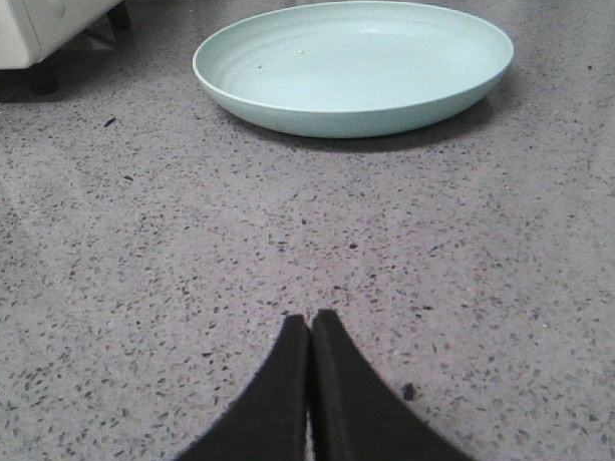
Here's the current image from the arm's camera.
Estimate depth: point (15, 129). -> 31.1 centimetres
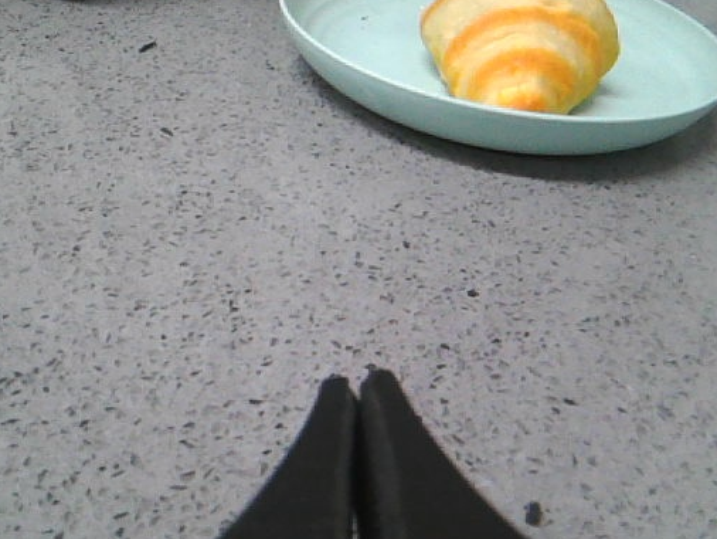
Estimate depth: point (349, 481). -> 8.3 centimetres
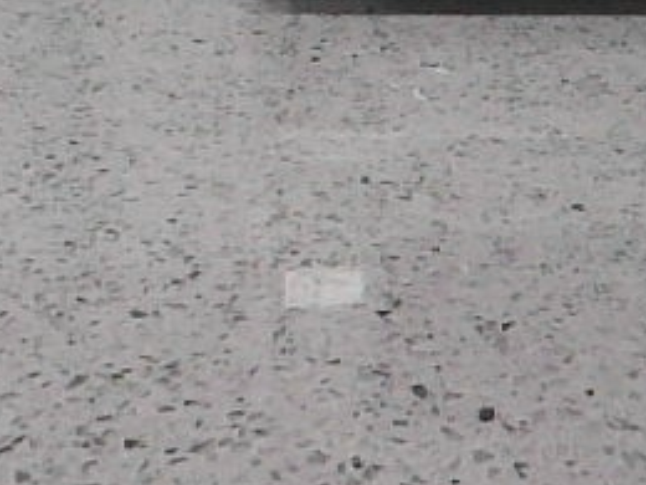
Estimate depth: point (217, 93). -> 29.7 centimetres
